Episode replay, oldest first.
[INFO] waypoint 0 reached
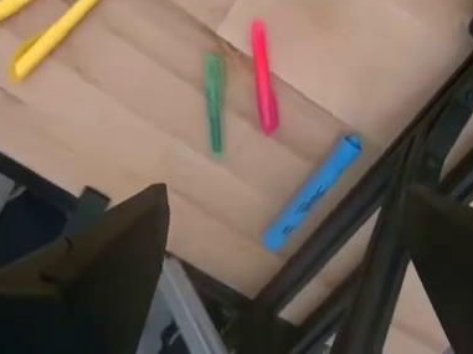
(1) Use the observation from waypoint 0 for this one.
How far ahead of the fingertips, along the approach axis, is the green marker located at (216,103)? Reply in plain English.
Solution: About 21.1 centimeters along the axis.
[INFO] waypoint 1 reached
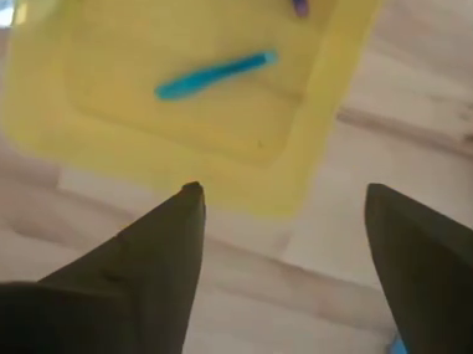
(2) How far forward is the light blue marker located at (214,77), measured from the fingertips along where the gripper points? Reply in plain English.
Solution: 18.7 centimeters forward.
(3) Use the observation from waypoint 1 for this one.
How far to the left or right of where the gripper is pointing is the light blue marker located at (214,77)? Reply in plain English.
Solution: That's 3.6 centimeters to the left.
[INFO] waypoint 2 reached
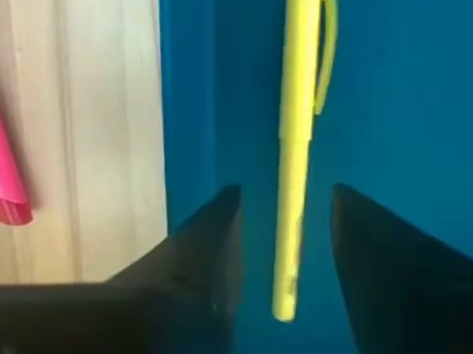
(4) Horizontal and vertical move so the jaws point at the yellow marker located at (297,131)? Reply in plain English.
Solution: About 0.6 centimeters to the right and 0.7 centimeters up.
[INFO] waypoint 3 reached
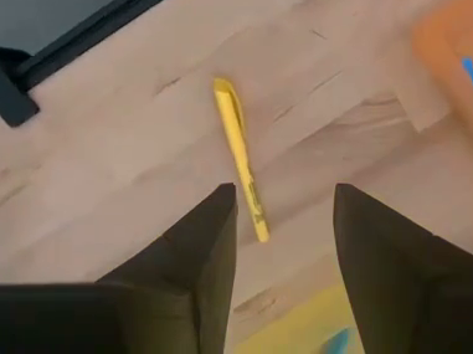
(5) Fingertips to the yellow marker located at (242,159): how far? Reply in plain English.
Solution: Roughly 21.0 centimeters.
